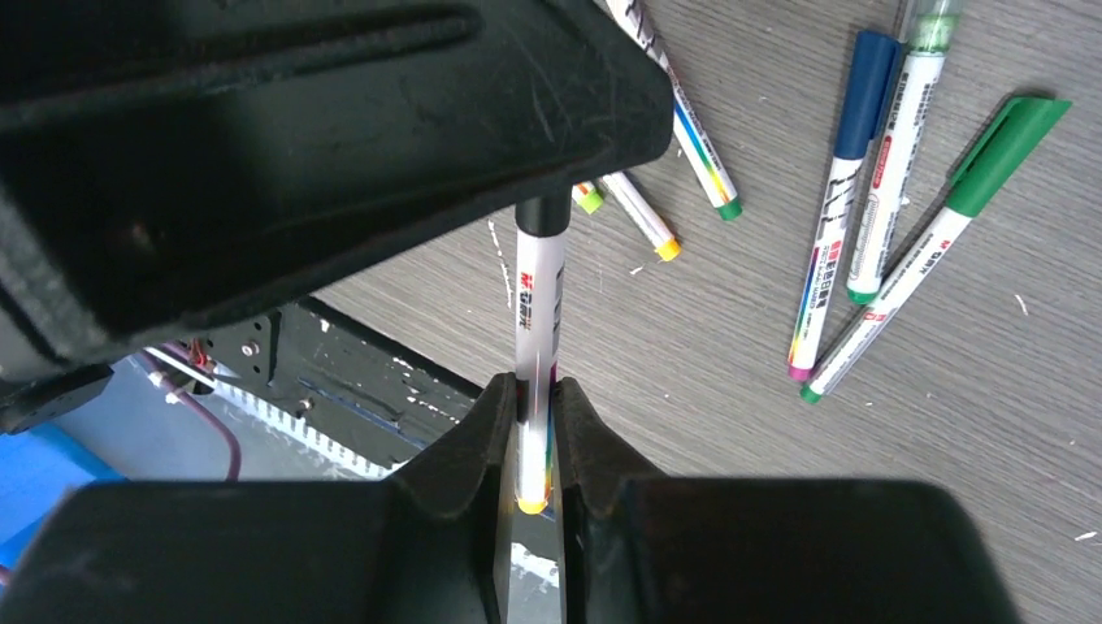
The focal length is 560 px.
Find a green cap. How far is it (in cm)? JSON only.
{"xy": [1027, 117], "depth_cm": 18.0}
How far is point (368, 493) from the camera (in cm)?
3.7
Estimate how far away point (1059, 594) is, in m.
0.271
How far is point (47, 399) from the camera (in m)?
0.290
